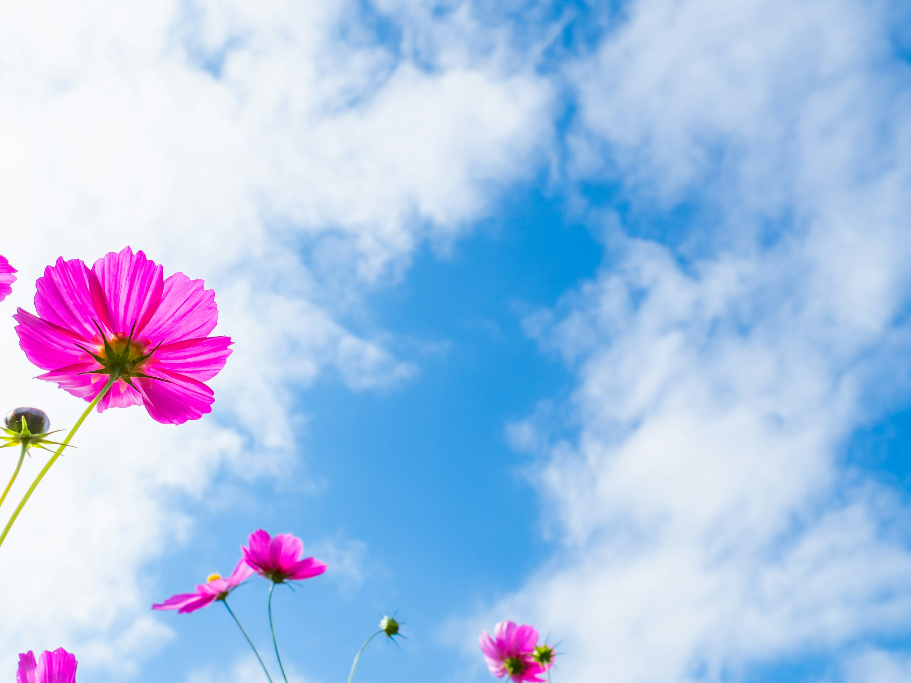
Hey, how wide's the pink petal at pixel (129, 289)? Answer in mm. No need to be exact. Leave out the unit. 20
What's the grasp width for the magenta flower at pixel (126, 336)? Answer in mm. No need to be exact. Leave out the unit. 73
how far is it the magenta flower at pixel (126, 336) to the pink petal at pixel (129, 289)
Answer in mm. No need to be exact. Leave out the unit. 17
